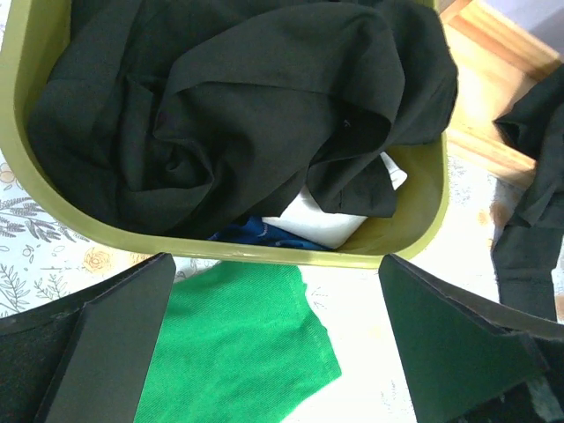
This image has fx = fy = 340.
How far do the fingertips need to slide left or right to match up with the white shirt at <322, 220>?
=> Right: 3.2 centimetres
How far must the fingertips go to be at the container at <264, 252>?
=> 3.9 centimetres
distance from camera to the white shirt at <322, 220>?
=> 25.4 centimetres
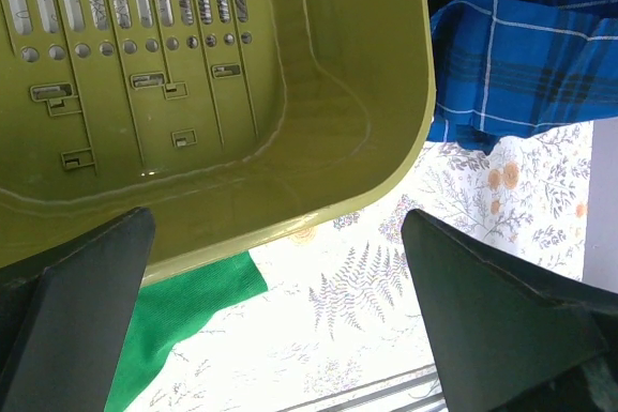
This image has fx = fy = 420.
How far do the fingertips need to slide left or right to match up with the basket at <348, 112>?
=> Right: 4.9 centimetres
distance from camera to the basket at <348, 112>?
=> 30.4 centimetres
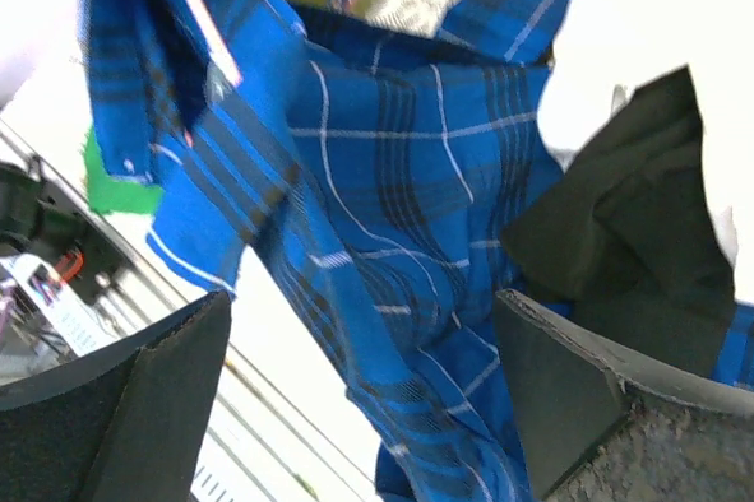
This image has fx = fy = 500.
How far do the fingertips need to slide left or right to match up with the black garment at <628, 223>?
=> Right: 19.8 centimetres
distance from camera to the black garment at <628, 223>?
=> 37.3 centimetres
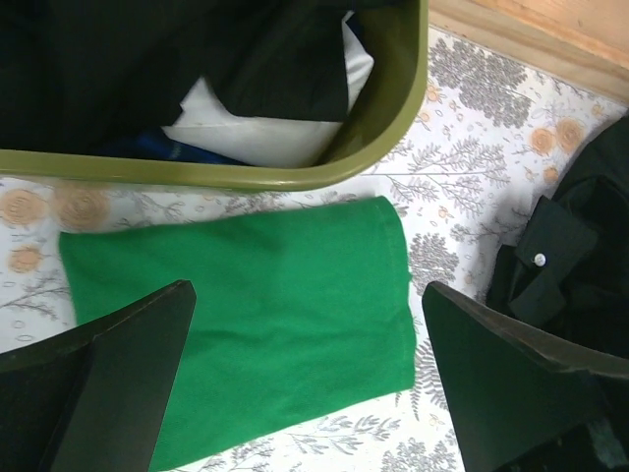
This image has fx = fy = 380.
How far do the fingertips need to slide left or right to match up with the container at <296, 177>?
=> Left: 0.5 centimetres
distance from camera to the container at <296, 177>?
=> 16.5 centimetres
